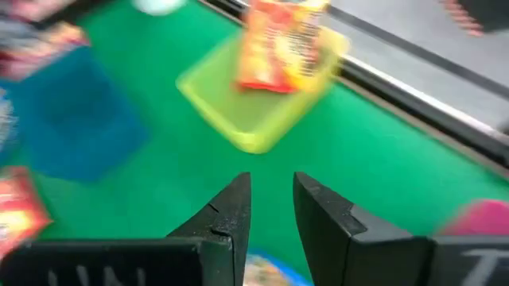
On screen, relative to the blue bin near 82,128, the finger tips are lower.
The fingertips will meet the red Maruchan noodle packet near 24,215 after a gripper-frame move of 27.6cm left, 13.0cm down and 15.3cm forward.
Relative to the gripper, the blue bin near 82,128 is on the left.
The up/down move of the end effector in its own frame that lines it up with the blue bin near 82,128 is 6.2cm down.
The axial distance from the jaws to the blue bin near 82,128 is 27.7cm.
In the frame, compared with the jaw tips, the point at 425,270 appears lower.
